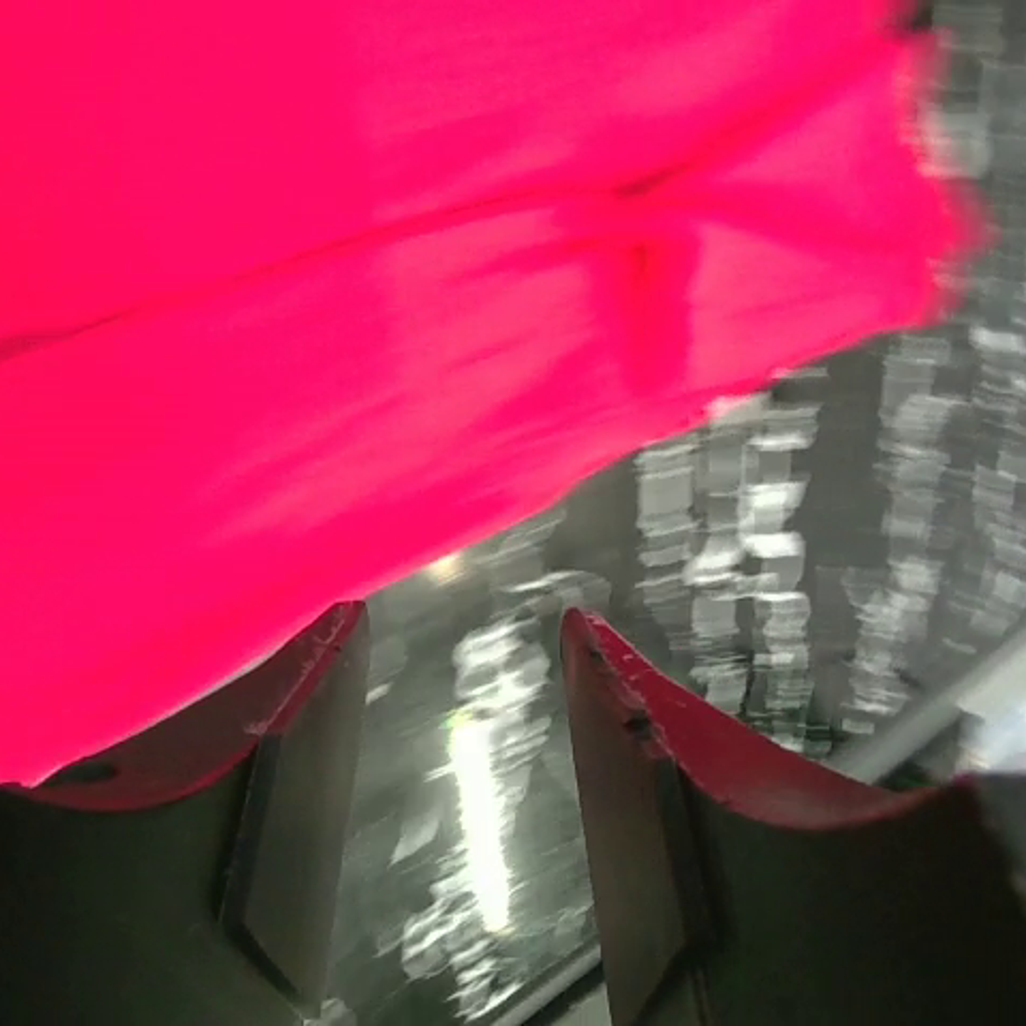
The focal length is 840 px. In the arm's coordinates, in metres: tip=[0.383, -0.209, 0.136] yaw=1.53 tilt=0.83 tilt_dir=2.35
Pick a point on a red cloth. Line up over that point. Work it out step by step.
Red cloth: at (204, 311)
Spot straight below the gripper: (222, 490)
Gap right in the image ≈ -0.002 m
Gap up in the image ≈ 0.050 m
Image right, in the arm's axes = (cos(yaw), sin(yaw)) = (cos(1.53), sin(1.53)) = (0.041, 0.999)
Image up, in the arm's axes = (-sin(yaw), cos(yaw)) = (-0.999, 0.041)
Move = gap right × image right + gap up × image up = -0.002 × (0.041, 0.999) + 0.050 × (-0.999, 0.041) = (-0.050, 0.000) m
New position = tip + move = (0.383, -0.209) + (-0.050, 0.000) = (0.333, -0.209) m
Length of the move = √((-0.050)² + 0.000²) = 0.050 m
Lined up before the move (within 0.02 m)? 0.050 ≥ 0.02, so no
